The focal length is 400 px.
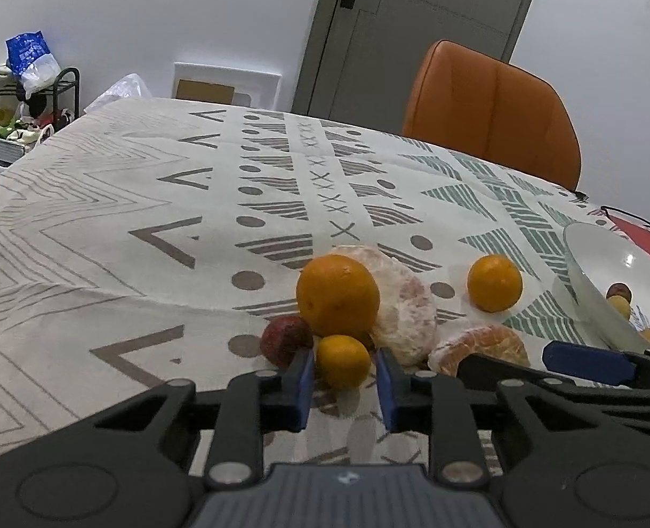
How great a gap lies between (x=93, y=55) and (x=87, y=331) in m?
1.765

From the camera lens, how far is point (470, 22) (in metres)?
1.409

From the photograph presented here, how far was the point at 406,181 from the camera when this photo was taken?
0.383 m

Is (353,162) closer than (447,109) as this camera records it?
Yes

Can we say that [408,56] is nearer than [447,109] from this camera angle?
No

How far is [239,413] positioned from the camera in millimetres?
81

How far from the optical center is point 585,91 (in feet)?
3.509

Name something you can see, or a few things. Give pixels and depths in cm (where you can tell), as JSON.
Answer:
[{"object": "cluttered rack", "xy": [15, 110]}, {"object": "orange chair", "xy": [492, 112], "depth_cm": 76.5}, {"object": "small orange fruit", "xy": [343, 361], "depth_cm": 16.9}, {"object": "dark red fruit", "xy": [286, 340], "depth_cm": 17.0}, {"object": "peeled citrus", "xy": [406, 312], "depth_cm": 20.8}]

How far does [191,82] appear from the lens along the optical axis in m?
1.456

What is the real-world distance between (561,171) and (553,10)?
3.307 ft

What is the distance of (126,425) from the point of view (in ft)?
0.254

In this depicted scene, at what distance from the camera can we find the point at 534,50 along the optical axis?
1330 mm

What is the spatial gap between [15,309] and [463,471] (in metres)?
0.207

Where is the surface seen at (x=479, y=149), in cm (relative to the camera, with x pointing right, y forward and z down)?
(33.0, 78.5, -24.7)

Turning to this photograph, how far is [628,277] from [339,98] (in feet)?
4.893

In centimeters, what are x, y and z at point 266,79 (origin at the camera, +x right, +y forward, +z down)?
(-25.0, 150.7, -76.3)

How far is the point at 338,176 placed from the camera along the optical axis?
35.5 centimetres

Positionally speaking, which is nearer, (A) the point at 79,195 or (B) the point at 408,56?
(A) the point at 79,195
